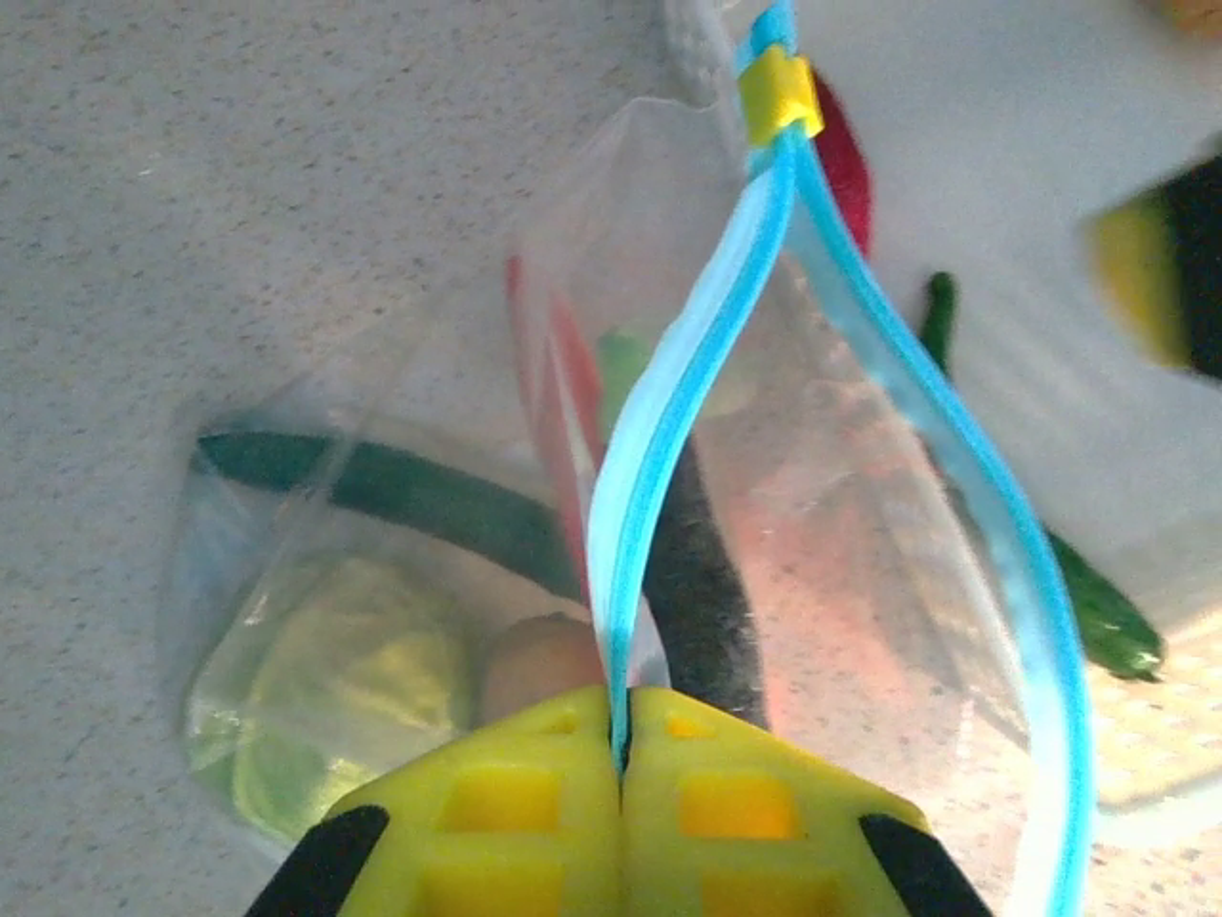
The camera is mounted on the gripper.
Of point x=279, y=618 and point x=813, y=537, point x=813, y=537 is lower.
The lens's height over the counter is 30.3 centimeters.
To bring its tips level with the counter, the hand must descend 20.8 centimeters.
